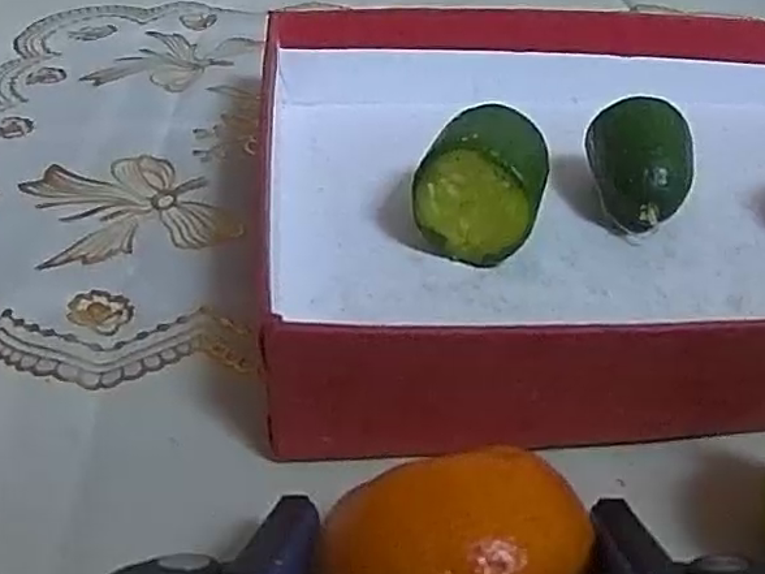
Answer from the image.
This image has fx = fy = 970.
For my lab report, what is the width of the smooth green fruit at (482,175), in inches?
My estimate is 1.3 inches.

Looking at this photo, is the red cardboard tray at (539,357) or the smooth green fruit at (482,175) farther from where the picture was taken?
The smooth green fruit is deeper.

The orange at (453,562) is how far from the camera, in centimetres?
Close to 12.2 centimetres.

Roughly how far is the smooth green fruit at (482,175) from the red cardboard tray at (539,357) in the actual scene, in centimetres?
Roughly 7.6 centimetres.

